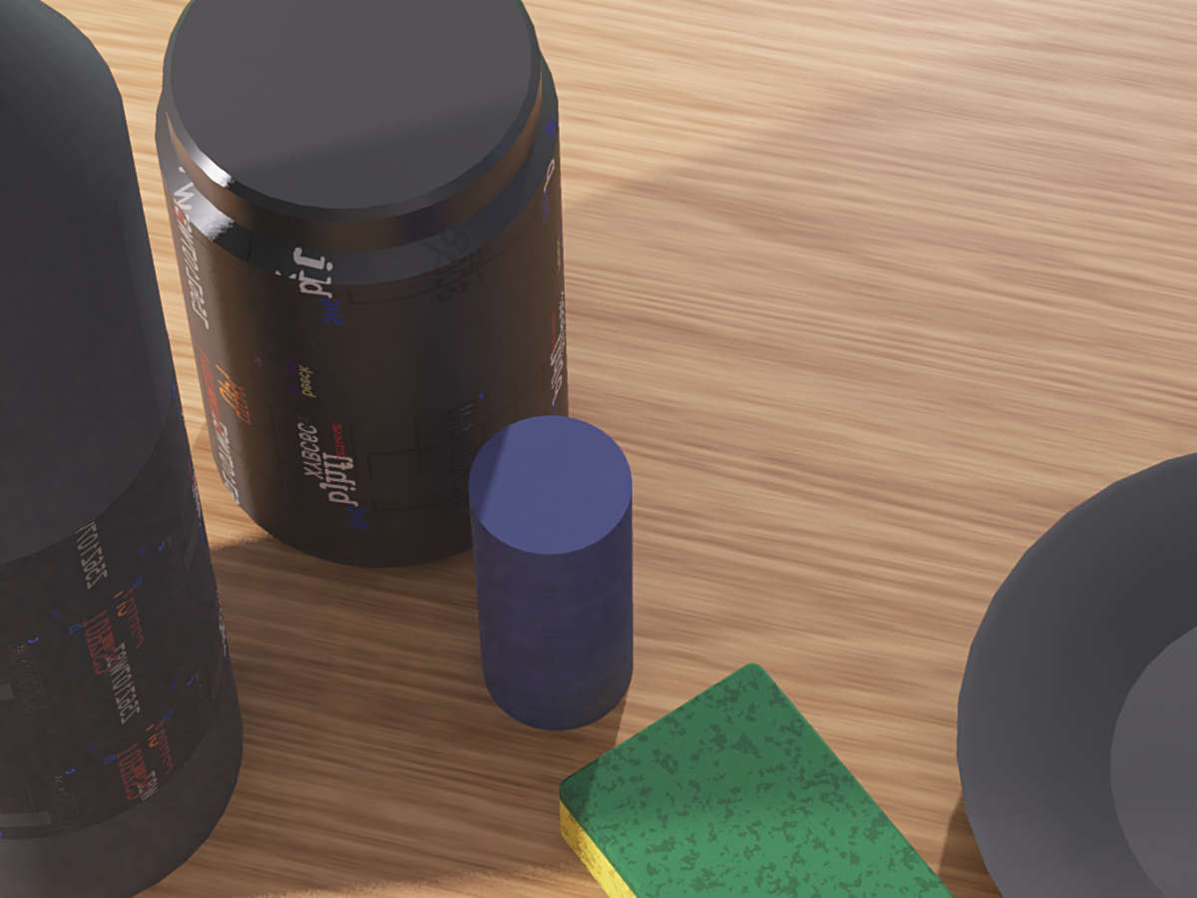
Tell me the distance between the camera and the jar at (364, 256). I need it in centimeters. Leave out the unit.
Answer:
79.6
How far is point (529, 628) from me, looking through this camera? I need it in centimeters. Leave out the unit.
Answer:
84.0
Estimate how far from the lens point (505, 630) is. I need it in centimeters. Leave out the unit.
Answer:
84.7
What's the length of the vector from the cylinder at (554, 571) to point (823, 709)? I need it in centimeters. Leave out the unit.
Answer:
9.7
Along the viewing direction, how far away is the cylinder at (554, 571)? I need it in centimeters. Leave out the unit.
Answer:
81.8
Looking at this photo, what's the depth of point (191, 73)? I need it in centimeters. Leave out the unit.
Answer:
80.4
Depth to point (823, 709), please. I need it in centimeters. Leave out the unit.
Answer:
88.2
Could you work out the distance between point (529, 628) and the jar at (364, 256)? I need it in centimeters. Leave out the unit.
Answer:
9.9
